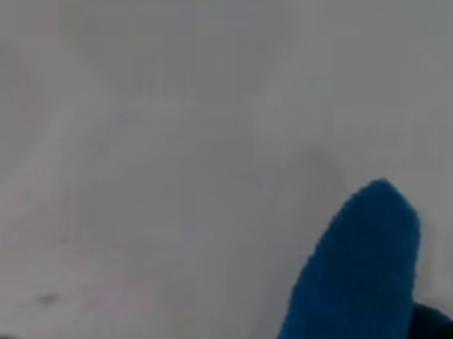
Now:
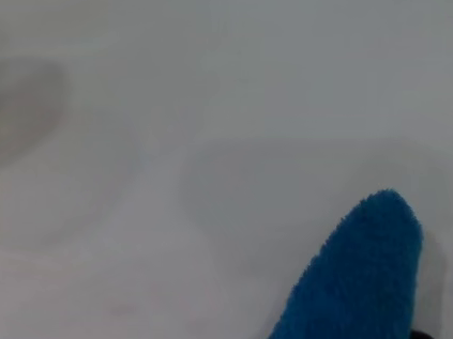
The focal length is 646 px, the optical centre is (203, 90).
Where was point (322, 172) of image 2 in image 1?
[206, 95]
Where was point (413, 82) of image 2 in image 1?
[282, 1]
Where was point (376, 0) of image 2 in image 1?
out of view
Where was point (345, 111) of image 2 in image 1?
[223, 34]
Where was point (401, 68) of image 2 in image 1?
out of view
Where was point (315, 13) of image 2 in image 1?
out of view
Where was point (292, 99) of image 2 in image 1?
[174, 25]
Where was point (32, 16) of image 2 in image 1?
out of view
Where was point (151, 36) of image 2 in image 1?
out of view
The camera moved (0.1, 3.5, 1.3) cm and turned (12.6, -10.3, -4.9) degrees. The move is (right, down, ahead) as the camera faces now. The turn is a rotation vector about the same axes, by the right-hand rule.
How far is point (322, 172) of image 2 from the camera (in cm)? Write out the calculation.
Same point in image 1: (206, 95)
Lens distortion: small
With the camera's turn undone = (206, 95) rotated by (-12.6, 10.3, 4.9) degrees = (319, 247)
Parallax in y = 247 − 172 = 75 px
Pixels from centre = 247 − 90 = 157 px
Depth = (focal length × move down − pixels from centre × move ahead) ÷ parallax = (646 × 3.5 − 157 × 1.3) ÷ 75 = (2261 − 204.1) ÷ 75 = 2056.9 ÷ 75 = 27.4 cm
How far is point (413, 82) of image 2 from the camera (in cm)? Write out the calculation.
Same point in image 1: (282, 1)
Lens distortion: small
With the camera's turn undone = (282, 1) rotated by (-12.6, 10.3, 4.9) degrees = (405, 156)
Parallax in y = 156 − 82 = 74 px
Pixels from centre = 156 − 90 = 66 px
Depth = (focal length × move down − pixels from centre × move ahead) ÷ parallax = (646 × 3.5 − 66 × 1.3) ÷ 74 = (2261 − 85.8) ÷ 74 = 2175.2 ÷ 74 = 29.4 cm
